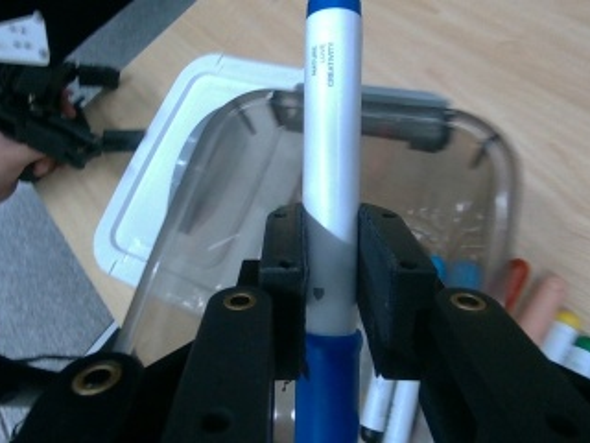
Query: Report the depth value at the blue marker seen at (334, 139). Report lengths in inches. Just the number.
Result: 3.8
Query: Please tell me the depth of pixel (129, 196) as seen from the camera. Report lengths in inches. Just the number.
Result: 15.0
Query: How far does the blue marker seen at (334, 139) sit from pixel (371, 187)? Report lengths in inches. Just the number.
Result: 9.3
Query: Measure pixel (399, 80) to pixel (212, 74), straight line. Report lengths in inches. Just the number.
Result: 7.2
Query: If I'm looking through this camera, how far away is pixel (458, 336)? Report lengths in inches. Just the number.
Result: 2.4
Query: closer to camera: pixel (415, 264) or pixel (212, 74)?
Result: pixel (415, 264)
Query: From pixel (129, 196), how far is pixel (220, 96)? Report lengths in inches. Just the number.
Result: 5.1
